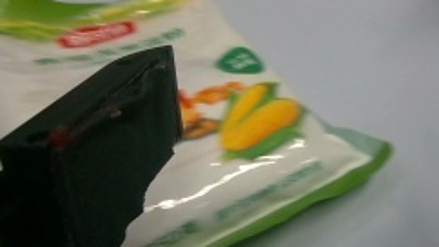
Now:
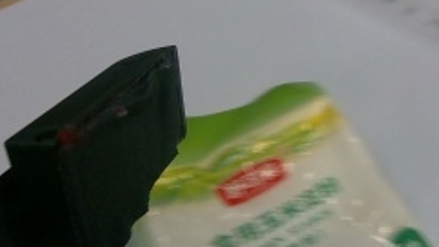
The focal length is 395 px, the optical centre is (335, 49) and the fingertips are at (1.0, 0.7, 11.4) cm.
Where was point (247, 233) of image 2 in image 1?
[77, 58]
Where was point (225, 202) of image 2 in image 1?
[64, 45]
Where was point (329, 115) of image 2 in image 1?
out of view
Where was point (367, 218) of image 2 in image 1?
[204, 48]
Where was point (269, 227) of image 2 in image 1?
[102, 56]
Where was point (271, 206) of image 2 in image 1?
[111, 46]
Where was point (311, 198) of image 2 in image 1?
[153, 41]
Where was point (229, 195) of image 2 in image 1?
[70, 41]
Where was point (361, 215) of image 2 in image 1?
[199, 47]
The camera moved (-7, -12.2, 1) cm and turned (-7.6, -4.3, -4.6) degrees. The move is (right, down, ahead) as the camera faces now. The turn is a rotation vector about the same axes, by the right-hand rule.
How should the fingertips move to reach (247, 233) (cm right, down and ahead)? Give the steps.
Same point in image 1: (77, 58)
Lens distortion: small
Without the rotation = (77, 58) rotated by (7.6, 4.3, 4.6) degrees = (117, -13)
Disparity in y = -13 - 233 = -246 px
Pixels from centre = -13 - 49 = -62 px
Depth = (focal length * move down - pixels from centre * move ahead) / disparity = (395 * (-12.2) - (-62) * 1) / (-246) = (-4819 - (-62)) / (-246) = -4757 / (-246) = 19.3 cm
Right of the camera = (x - centre x) * depth / focal length = (247 - 335) * 19.3 / 395 = -4.3 cm
Down from the camera = (y - centre y) * depth / focal length = (233 - 49) * 19.3 / 395 = 9.0 cm
Offset = (right, down, depth) - fingertips = (-4.3, 9.0, 19.3) - (1.0, 0.7, 11.4) = (-5.3, 8.3, 7.9) cm
Would the fingertips close on that exact spot? no
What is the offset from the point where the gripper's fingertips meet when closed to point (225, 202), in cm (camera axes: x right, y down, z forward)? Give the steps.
Same point in image 1: (64, 45)
Lens distortion: small
Without the rotation = (64, 45) rotated by (7.6, 4.3, 4.6) degrees = (105, -26)
Disparity in y = -26 - 202 = -228 px
Pixels from centre = -26 - 49 = -75 px
Depth = (focal length * move down - pixels from centre * move ahead) / disparity = (395 * (-12.2) - (-75) * 1) / (-228) = (-4819 - (-75)) / (-228) = -4744 / (-228) = 20.8 cm
Right of the camera = (x - centre x) * depth / focal length = (225 - 335) * 20.8 / 395 = -5.8 cm
Down from the camera = (y - centre y) * depth / focal length = (202 - 49) * 20.8 / 395 = 8.1 cm
Offset = (right, down, depth) - fingertips = (-5.8, 8.1, 20.8) - (1.0, 0.7, 11.4) = (-6.8, 7.4, 9.4) cm
Would the fingertips close on that exact spot? no
